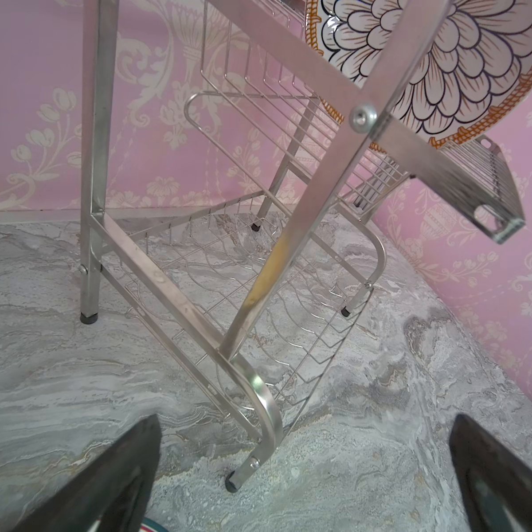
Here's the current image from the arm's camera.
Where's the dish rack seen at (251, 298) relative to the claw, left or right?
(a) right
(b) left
(b) left

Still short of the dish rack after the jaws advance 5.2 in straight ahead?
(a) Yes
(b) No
(b) No

